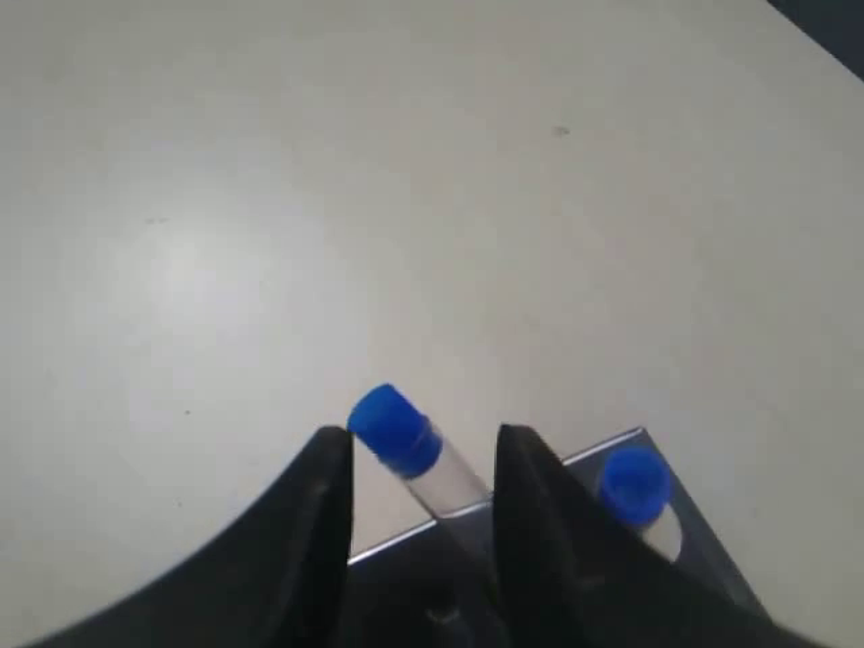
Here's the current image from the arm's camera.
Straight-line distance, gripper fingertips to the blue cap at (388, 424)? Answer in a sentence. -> The gap between the jaw tips and the blue cap at (388, 424) is about 1.7cm.
